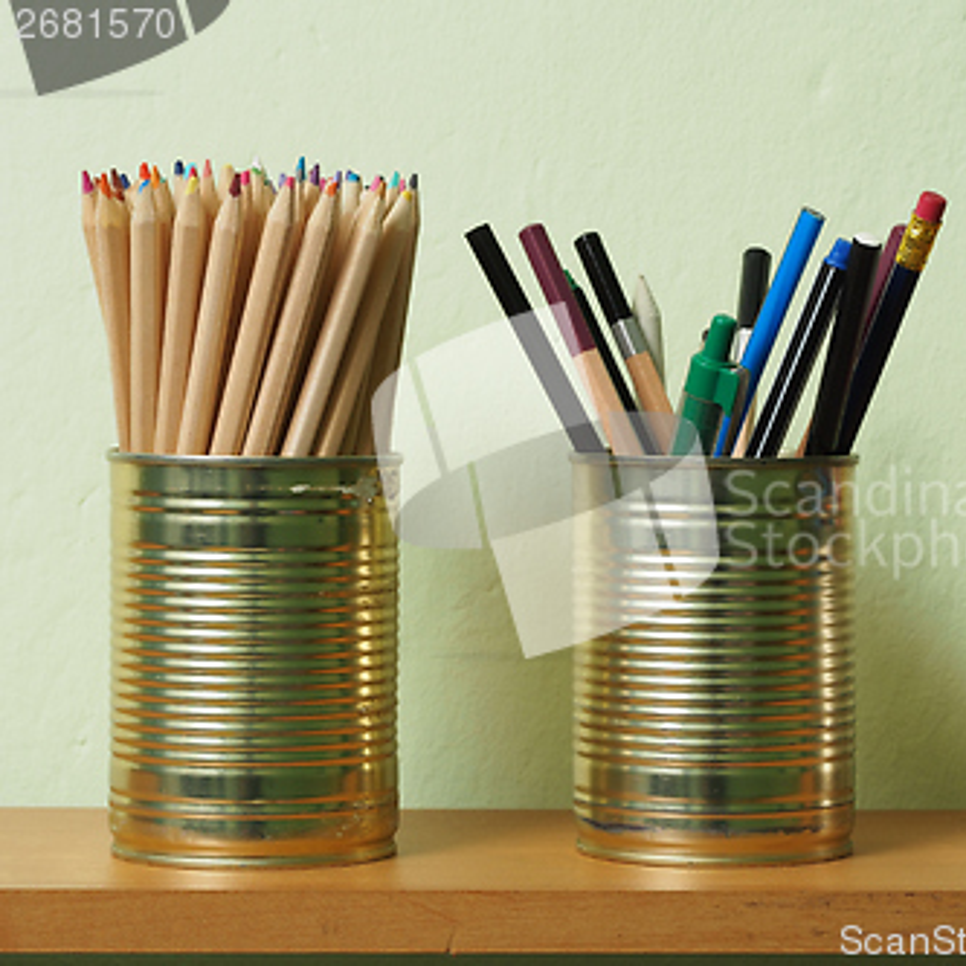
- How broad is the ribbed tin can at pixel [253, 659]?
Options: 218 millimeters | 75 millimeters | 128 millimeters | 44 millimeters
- 75 millimeters
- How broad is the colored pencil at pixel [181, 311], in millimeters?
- 8 millimeters
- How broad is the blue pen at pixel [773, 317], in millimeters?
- 7 millimeters
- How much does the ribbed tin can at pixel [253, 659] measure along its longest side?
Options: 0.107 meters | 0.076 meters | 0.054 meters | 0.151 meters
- 0.107 meters
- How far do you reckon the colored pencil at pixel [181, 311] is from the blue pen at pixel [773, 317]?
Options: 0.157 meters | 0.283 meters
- 0.157 meters
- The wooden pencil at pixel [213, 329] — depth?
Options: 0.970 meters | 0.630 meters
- 0.630 meters
